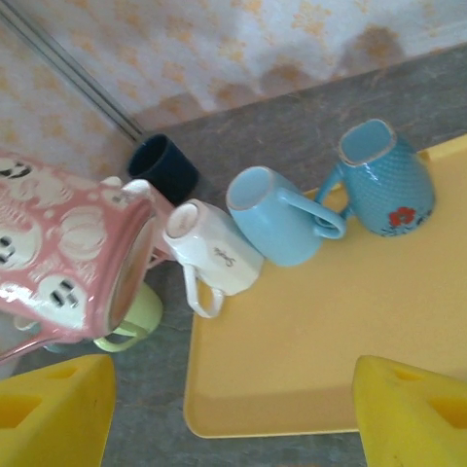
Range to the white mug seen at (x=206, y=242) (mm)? 403 mm
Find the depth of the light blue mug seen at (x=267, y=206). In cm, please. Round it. 38 cm
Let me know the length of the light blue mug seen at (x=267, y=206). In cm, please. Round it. 12 cm
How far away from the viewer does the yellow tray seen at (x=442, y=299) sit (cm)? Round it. 33 cm
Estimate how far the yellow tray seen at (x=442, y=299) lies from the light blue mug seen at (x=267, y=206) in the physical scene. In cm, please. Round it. 18 cm
